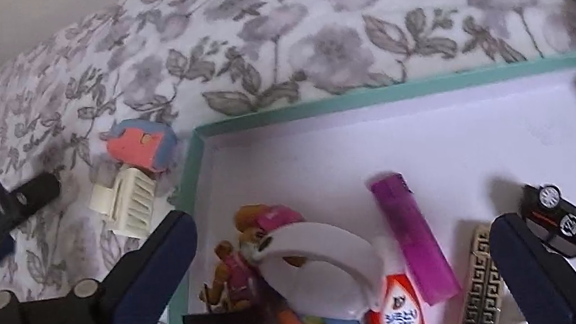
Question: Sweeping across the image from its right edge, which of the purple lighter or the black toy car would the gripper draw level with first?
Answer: the black toy car

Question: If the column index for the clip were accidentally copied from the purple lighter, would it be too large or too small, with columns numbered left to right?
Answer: too large

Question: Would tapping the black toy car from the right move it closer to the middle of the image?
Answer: yes

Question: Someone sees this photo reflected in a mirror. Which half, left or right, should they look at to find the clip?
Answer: right

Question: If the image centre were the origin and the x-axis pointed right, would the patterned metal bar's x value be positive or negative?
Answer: positive

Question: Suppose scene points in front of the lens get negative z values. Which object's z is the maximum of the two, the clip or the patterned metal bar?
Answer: the patterned metal bar

